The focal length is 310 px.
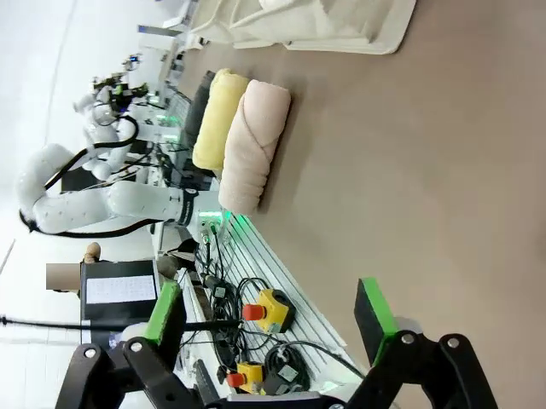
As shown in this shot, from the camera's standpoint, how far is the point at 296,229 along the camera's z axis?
0.431m

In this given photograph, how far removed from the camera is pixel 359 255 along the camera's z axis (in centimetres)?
32.3

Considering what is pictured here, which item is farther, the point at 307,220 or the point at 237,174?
the point at 237,174

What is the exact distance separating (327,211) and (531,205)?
0.242m

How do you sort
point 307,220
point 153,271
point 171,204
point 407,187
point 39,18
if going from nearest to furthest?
1. point 407,187
2. point 307,220
3. point 171,204
4. point 153,271
5. point 39,18

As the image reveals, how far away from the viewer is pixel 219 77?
0.603 metres

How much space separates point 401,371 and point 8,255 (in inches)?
151.93

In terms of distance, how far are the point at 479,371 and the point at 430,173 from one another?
21.6 cm

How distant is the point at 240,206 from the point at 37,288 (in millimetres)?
3082

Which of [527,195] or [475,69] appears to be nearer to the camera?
[527,195]

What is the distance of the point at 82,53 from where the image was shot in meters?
3.421

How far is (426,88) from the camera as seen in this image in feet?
0.860

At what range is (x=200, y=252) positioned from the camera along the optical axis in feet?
3.857

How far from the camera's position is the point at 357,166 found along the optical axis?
34.0cm

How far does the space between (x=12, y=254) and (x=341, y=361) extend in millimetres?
3656

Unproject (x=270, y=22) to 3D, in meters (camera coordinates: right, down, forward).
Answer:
(-0.004, -0.237, 0.342)

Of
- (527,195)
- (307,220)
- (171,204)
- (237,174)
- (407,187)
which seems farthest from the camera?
(171,204)

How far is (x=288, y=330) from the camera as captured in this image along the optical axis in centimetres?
66.4

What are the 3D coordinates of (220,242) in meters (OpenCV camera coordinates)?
(-0.177, 0.107, 1.017)

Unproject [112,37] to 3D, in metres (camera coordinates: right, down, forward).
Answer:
(-2.346, -2.505, 3.582)

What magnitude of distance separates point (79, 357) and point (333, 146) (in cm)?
35.5

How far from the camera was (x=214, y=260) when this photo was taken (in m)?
1.057
